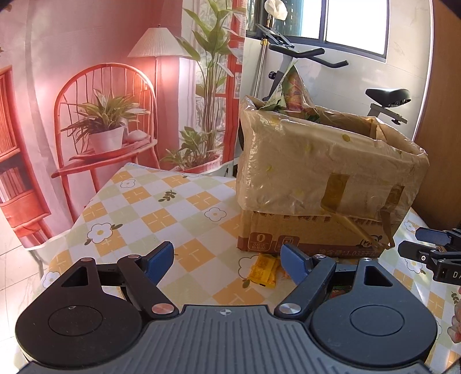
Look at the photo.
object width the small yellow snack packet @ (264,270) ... 4 centimeters.
